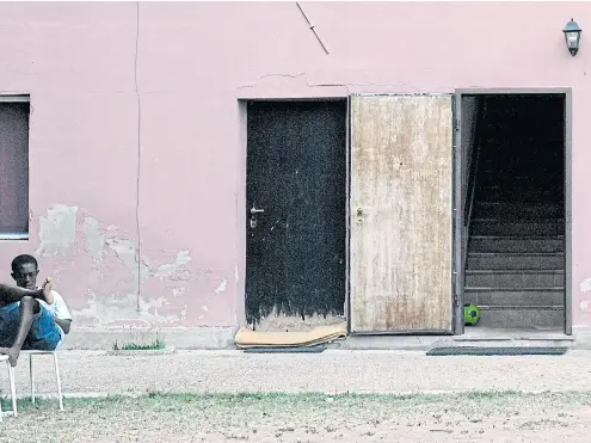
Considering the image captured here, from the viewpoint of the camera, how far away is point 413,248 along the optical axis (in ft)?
39.7

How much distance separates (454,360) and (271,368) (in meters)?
1.60

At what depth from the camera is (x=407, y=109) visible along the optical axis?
12084 millimetres

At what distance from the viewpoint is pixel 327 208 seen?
12496 millimetres

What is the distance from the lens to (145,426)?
7.98m

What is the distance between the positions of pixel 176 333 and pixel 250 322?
0.75m

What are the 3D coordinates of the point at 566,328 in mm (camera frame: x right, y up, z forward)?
(2524, -1001, 12110)

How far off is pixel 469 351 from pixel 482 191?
14.4ft

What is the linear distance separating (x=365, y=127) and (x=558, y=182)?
4.43 m

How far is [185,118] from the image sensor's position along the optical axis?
12.4 m

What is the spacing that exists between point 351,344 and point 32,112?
3.73 metres

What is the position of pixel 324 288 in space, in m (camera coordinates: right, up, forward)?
(0.28, -0.64, 12.56)

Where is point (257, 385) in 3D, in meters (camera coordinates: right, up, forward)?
(-0.29, -1.22, 9.80)

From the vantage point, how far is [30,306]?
8508mm

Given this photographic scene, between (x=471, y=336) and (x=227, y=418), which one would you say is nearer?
(x=227, y=418)

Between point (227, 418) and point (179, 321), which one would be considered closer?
point (227, 418)

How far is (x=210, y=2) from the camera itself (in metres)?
12.4

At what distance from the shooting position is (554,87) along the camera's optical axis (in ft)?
39.4

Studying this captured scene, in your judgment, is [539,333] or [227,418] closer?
[227,418]

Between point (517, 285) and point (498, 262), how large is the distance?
1.48ft

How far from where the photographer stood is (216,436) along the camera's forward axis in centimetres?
762
